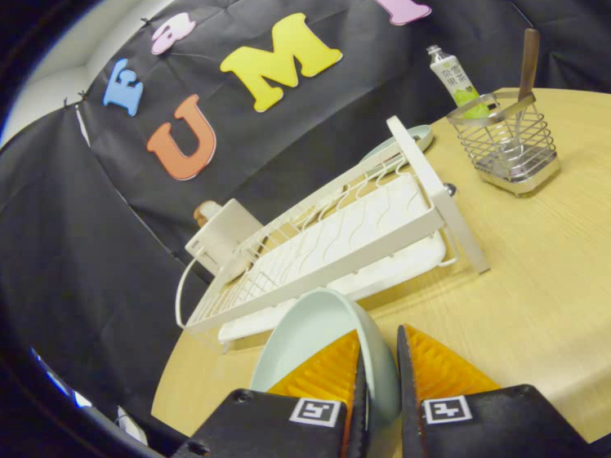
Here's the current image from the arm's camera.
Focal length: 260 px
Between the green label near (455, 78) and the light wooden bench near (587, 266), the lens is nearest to the light wooden bench.
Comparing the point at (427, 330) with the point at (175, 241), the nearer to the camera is the point at (427, 330).
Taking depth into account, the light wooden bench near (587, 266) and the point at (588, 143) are 24 cm apart.
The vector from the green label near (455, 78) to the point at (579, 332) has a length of 53 cm.
